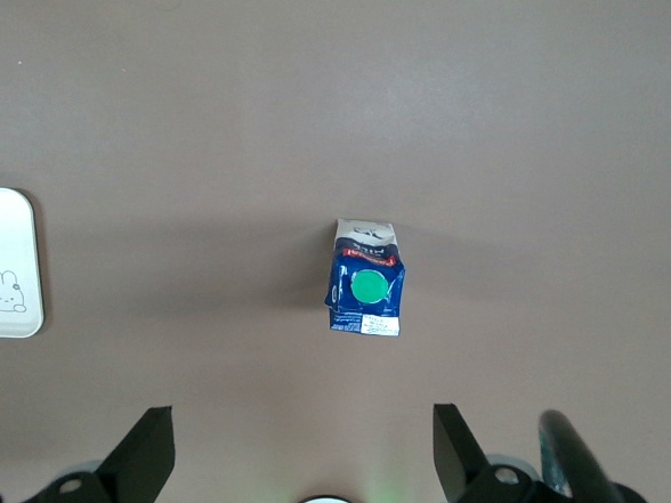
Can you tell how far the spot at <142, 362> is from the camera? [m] 0.66 m.
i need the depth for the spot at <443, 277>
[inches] 25 in.
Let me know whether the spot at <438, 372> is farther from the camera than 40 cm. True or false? True.
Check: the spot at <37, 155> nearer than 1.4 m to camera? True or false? True.
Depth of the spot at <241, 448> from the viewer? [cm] 70 cm.
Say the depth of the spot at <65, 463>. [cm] 70 cm.
